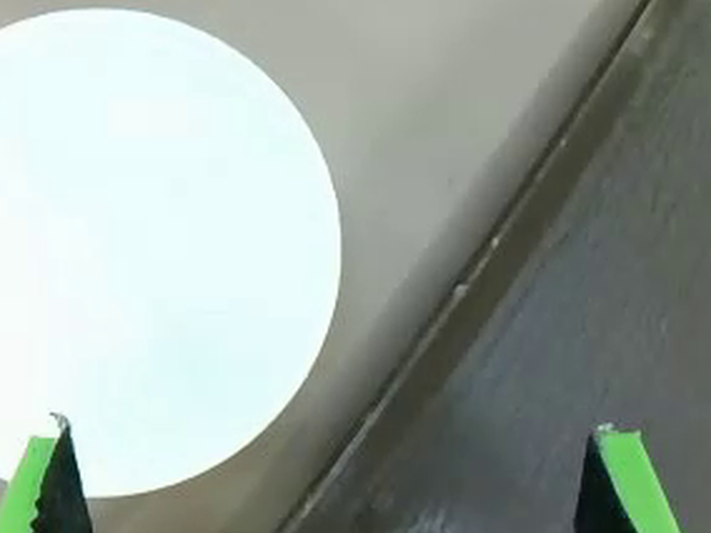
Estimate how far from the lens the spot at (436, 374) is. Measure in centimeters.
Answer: 25.1 cm
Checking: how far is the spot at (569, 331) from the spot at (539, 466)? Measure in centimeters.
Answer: 4.0 cm
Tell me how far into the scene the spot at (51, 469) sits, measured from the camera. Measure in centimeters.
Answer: 12.2 cm
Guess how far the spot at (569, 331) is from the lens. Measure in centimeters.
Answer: 26.1 cm
